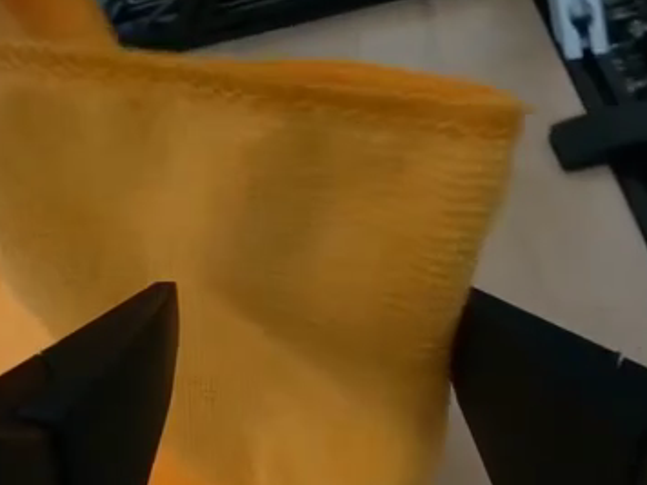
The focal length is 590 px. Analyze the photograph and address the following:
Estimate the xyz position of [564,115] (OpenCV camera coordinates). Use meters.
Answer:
(0.110, -0.059, 0.279)

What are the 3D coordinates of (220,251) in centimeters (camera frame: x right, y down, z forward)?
(-2.0, 0.2, 11.2)

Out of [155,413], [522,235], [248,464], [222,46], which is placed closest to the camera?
[155,413]

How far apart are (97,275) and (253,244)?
42 millimetres

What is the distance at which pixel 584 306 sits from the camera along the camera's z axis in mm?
212

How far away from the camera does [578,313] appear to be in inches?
8.28

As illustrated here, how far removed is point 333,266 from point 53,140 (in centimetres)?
5.8

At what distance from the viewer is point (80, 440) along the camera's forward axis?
0.204 feet

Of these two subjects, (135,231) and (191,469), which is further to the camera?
(191,469)

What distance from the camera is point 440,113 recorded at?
8.7 cm

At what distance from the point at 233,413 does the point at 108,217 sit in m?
0.06

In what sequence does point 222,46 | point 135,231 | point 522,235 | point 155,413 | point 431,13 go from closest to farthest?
point 155,413
point 135,231
point 522,235
point 431,13
point 222,46

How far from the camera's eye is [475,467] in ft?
0.60

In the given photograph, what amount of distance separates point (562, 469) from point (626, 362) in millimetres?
16

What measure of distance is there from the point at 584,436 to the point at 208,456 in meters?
0.12

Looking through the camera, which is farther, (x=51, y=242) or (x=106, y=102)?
(x=51, y=242)

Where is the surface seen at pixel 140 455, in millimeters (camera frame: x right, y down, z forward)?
(-26, 31, 84)

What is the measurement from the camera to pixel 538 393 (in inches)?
3.14

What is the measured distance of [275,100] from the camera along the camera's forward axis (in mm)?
91

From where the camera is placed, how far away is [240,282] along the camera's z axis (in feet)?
0.38

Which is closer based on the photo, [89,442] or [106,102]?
[89,442]

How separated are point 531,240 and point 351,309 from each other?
14.7 centimetres

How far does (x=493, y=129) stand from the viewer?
0.285 feet
